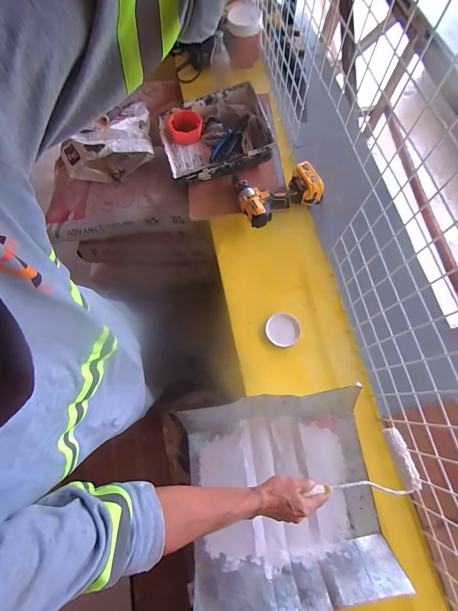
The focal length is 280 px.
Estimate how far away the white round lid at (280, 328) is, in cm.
73.7
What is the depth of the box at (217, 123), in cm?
88.8
